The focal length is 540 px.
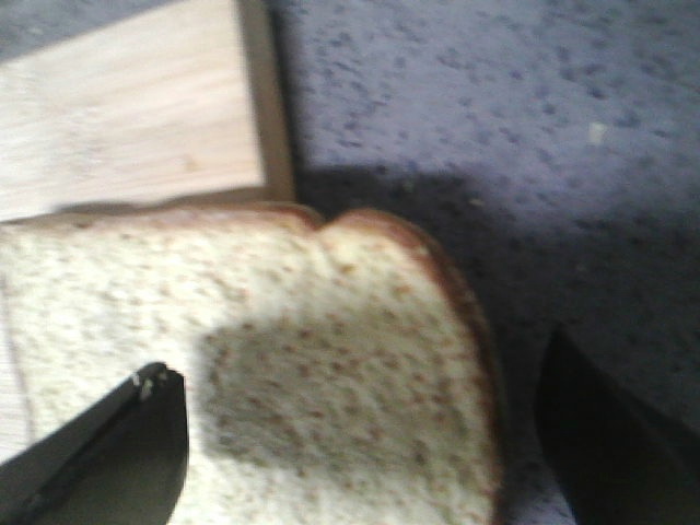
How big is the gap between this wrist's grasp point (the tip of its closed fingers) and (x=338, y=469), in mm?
19

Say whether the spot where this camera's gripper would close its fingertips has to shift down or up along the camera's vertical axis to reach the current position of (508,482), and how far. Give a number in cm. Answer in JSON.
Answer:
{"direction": "down", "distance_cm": 2.8}

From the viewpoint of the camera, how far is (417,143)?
0.141m

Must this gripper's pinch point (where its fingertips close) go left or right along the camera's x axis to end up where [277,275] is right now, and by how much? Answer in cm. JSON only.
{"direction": "left", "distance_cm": 1.9}

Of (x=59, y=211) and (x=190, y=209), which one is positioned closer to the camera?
(x=190, y=209)

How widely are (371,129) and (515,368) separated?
7.3 cm

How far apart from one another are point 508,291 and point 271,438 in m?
0.068

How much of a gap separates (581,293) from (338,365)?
0.060 metres

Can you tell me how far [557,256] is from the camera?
5.12 inches

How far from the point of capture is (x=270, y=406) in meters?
0.128

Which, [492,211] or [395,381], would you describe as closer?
[395,381]

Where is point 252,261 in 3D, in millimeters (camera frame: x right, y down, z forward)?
(-22, 3, 124)

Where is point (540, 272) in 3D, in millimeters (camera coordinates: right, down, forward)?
(47, 6, 132)

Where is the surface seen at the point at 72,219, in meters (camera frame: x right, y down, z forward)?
(-0.076, -0.008, 0.150)

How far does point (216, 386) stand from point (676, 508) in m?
0.098

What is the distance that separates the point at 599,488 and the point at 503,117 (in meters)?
0.083

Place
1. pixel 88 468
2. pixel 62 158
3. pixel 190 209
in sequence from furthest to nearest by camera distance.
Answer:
1. pixel 62 158
2. pixel 190 209
3. pixel 88 468

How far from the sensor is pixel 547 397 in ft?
0.361

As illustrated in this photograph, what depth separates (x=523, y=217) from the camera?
13.2 cm

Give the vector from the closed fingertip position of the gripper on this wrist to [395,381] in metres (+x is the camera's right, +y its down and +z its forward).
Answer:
(0.007, -0.004, -0.002)

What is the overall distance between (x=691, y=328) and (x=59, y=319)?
0.159 metres

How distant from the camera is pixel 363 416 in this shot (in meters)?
0.119

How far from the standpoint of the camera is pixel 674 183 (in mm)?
119

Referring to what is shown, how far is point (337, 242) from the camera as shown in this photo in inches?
4.56

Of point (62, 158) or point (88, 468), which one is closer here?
point (88, 468)

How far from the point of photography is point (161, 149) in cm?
15.4

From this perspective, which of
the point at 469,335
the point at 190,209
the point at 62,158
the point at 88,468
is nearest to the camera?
the point at 88,468
